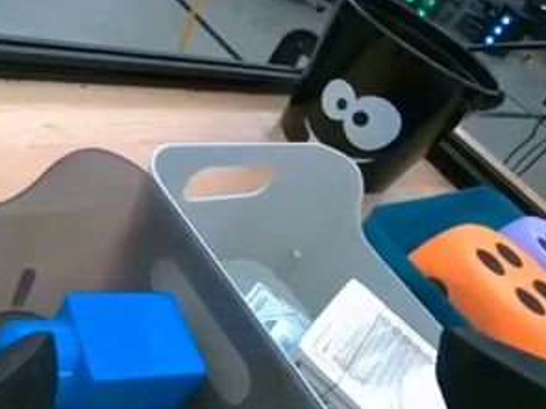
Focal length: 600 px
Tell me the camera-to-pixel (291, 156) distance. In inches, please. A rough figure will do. 12 in
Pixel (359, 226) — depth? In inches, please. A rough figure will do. 13 in
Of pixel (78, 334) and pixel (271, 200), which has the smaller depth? Pixel (78, 334)
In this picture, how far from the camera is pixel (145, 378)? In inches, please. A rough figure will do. 7 in
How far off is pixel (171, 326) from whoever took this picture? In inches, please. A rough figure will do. 7 in
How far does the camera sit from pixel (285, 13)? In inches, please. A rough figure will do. 149 in
